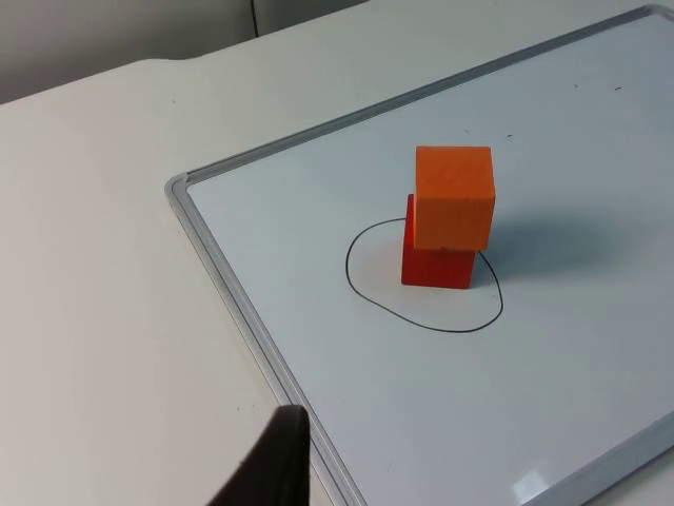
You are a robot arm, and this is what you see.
[request] How far does the point at [272, 251] sit from the orange cube at pixel [454, 195]?
[reply] My estimate is 18 cm.
[request] How far does the point at [250, 20] sit from the red cube at pixel [436, 266]?
[reply] 49 cm or so.
[request] Need depth of the orange cube at pixel [454, 195] from the camera.
[reply] It's 41 cm away.
[request] Distance of the red cube at pixel [436, 266] from the lens?
[reply] Somewhere near 47 cm.
[request] Can you tell me which is farther away, the point at [299, 359] or the point at [272, 251]?
[reply] The point at [272, 251], I'd say.
